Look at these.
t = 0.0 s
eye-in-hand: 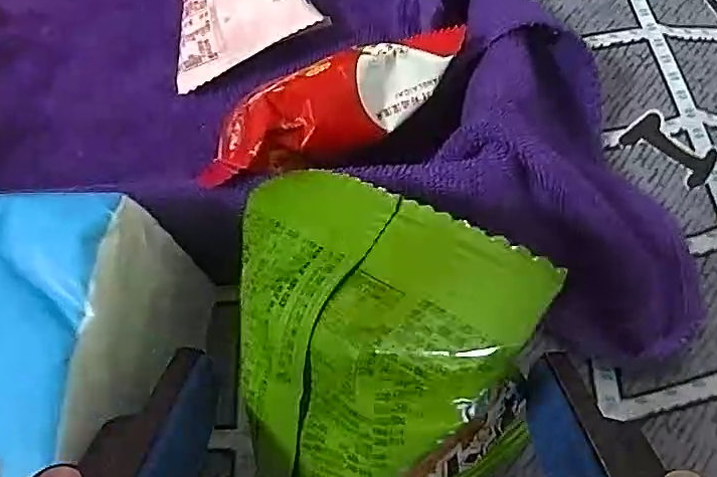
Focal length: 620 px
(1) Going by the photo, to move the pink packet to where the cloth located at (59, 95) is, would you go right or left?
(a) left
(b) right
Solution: a
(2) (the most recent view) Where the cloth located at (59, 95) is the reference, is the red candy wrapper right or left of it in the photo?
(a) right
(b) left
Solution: a
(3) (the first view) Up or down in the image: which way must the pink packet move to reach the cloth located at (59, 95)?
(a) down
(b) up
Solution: a
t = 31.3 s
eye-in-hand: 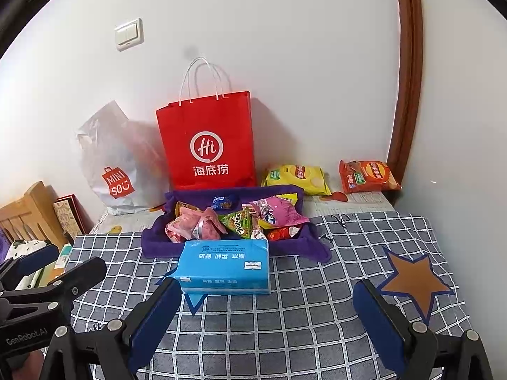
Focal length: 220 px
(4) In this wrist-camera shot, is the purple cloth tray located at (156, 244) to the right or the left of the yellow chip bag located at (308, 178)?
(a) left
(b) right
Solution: a
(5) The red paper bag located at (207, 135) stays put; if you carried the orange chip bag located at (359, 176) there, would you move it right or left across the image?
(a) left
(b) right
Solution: a
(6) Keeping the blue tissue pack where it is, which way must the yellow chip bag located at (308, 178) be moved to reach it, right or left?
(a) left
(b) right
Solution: a
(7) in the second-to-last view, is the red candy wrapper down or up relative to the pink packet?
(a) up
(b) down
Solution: b
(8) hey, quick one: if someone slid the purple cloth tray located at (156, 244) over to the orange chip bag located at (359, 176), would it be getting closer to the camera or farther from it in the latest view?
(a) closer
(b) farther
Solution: b
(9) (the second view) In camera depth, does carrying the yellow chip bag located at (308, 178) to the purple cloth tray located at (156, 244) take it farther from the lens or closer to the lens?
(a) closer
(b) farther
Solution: a
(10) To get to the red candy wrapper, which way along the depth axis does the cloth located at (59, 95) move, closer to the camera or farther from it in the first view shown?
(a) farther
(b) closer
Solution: b
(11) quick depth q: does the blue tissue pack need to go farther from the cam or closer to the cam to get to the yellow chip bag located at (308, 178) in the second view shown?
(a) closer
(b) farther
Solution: b
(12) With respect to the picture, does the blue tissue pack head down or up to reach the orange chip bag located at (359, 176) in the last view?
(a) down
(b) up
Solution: b
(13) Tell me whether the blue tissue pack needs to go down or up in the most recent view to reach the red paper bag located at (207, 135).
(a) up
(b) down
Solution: a
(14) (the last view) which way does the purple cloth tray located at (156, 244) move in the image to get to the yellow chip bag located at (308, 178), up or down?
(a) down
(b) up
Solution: b
